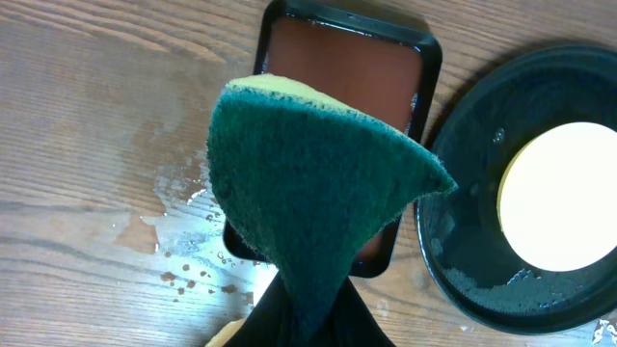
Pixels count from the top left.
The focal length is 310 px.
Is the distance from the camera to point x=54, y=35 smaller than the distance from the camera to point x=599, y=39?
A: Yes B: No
A
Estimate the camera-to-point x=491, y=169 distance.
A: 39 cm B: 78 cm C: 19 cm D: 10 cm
A
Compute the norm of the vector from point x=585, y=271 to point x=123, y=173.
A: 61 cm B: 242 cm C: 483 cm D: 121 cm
A
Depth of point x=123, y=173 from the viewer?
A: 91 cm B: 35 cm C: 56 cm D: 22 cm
B
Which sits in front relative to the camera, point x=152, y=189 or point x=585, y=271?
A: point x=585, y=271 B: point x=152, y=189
B
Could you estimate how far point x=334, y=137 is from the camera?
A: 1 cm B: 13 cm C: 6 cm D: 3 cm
C
